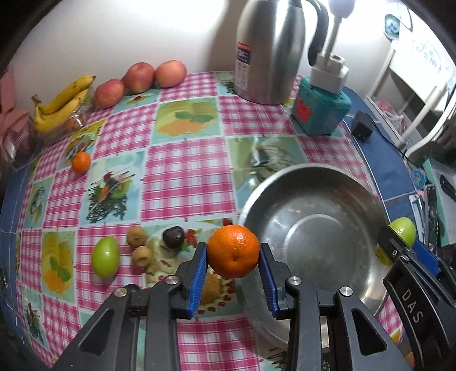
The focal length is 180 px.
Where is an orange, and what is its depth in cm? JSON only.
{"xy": [233, 247], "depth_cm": 10.1}
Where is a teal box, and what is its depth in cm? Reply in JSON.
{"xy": [319, 110], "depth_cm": 21.9}
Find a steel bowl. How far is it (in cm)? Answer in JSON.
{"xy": [319, 221], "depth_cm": 21.3}
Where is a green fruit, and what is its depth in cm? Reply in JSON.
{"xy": [105, 254], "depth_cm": 15.3}
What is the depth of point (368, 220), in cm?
20.2
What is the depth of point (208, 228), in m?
0.204
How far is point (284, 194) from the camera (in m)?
0.212
